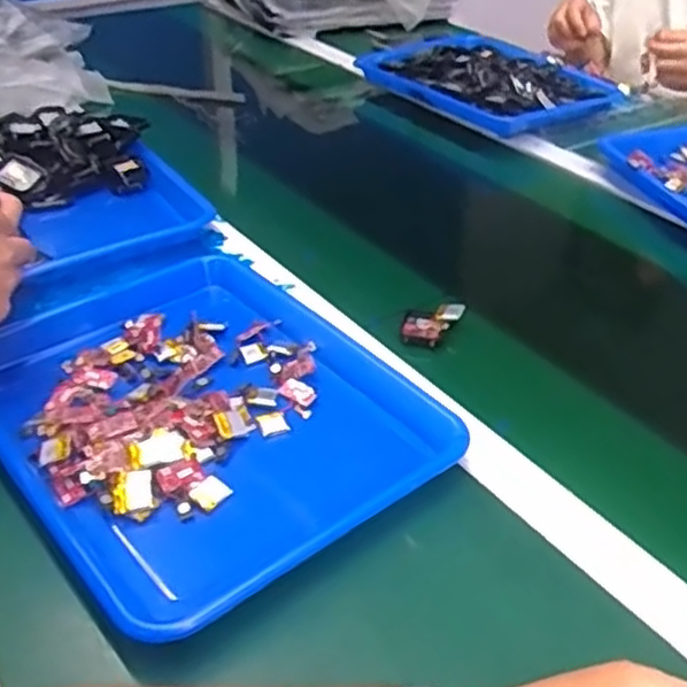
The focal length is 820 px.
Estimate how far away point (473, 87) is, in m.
1.138
